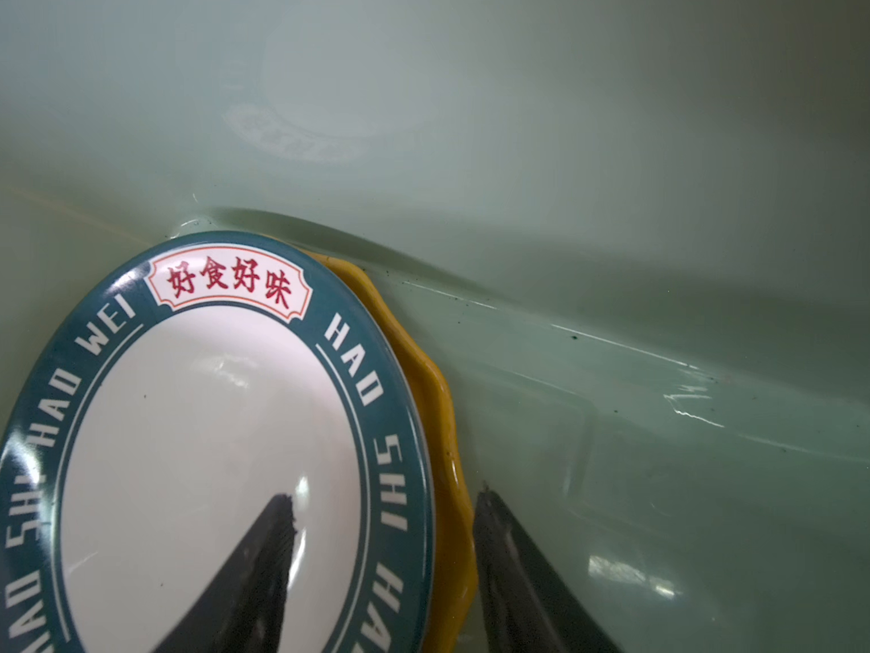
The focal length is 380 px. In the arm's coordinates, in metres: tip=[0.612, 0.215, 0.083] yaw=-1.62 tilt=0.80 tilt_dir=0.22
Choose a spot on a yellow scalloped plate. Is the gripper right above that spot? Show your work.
Yellow scalloped plate: at (453, 563)
Spot straight below the gripper: (399, 494)
Gap right in the image ≈ 0.015 m
Gap up in the image ≈ -0.018 m
Image right, in the arm's axes = (cos(yaw), sin(yaw)) = (cos(-1.62), sin(-1.62)) = (-0.049, -0.999)
Image up, in the arm's axes = (-sin(yaw), cos(yaw)) = (0.999, -0.049)
Move = gap right × image right + gap up × image up = 0.015 × (-0.049, -0.999) + (-0.018) × (0.999, -0.049) = (-0.019, -0.014) m
Goal = tip + move = (0.612, 0.215) + (-0.019, -0.014) = (0.593, 0.201) m
Length of the move = √((-0.019)² + (-0.014)²) = 0.024 m
Lined up (within 0.02 m)? 0.024 ≥ 0.02, so no
